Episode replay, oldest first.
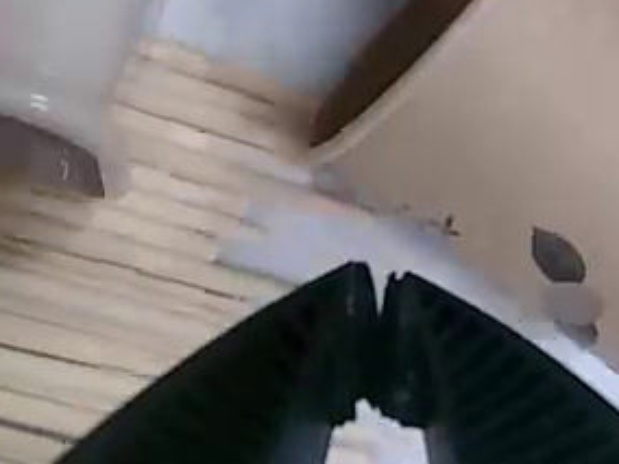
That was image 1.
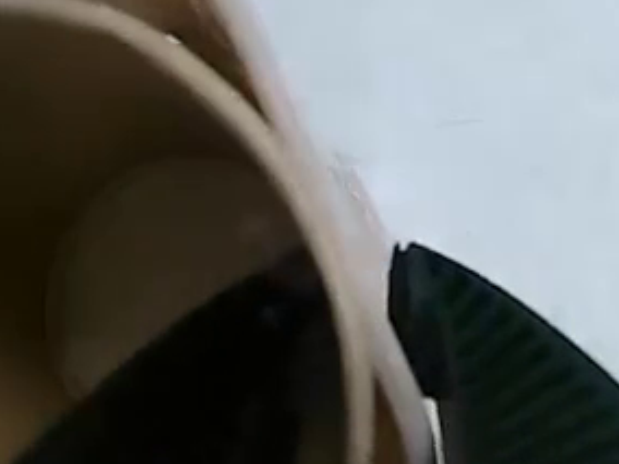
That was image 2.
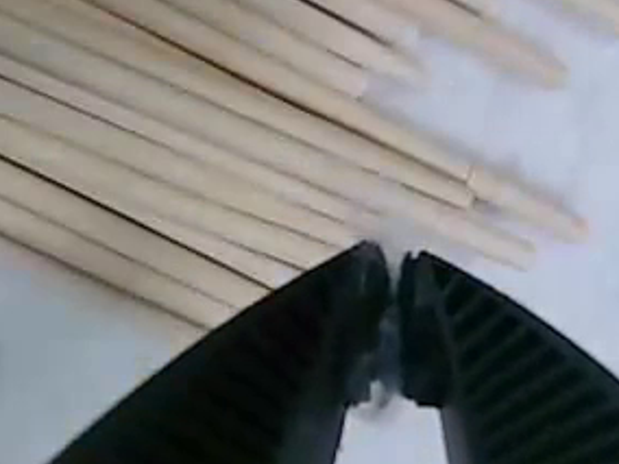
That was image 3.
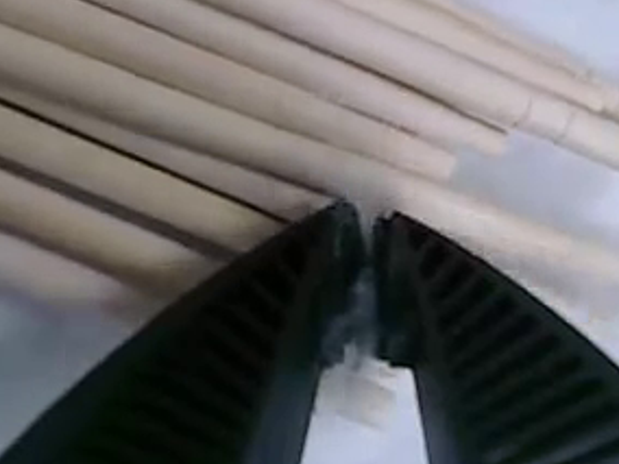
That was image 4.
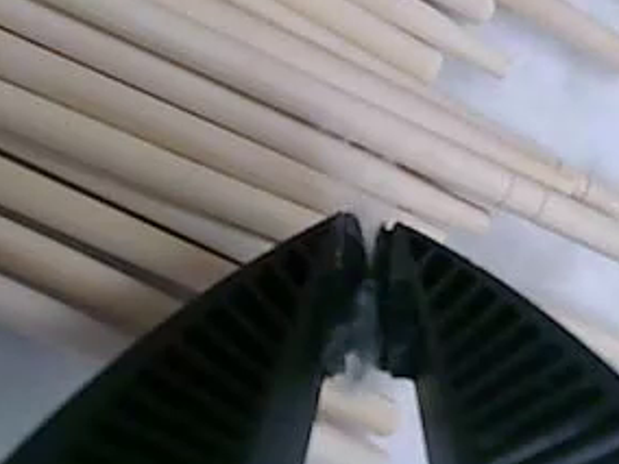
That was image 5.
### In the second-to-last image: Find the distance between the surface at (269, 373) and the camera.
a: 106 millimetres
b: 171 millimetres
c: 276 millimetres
a

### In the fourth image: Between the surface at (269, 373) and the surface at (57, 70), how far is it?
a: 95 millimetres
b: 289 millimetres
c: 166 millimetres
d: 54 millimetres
d

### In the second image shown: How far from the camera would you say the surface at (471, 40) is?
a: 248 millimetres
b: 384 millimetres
a

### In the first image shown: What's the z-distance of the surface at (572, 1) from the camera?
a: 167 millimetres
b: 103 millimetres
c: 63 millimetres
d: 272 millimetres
a

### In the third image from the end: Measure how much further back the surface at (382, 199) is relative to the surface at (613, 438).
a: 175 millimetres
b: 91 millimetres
b

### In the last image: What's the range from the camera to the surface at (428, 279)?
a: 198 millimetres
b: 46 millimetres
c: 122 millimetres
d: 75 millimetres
c

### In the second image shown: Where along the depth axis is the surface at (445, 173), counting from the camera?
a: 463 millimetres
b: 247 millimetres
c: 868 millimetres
b

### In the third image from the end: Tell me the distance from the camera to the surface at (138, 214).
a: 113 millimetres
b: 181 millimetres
b

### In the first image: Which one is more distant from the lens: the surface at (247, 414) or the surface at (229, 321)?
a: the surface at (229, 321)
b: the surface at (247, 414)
a

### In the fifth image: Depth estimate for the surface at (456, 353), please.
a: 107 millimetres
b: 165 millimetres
a

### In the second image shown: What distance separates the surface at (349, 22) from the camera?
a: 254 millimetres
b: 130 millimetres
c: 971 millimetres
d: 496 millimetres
a

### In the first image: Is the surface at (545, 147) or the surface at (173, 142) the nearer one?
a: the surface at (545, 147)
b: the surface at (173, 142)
a

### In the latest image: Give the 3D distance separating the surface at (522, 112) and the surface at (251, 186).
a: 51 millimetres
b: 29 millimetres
a

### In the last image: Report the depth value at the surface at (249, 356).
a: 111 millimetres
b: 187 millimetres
a

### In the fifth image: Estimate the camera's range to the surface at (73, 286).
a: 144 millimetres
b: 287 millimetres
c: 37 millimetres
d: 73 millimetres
a

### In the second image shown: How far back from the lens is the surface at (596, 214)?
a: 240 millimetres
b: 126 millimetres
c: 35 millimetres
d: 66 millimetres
a

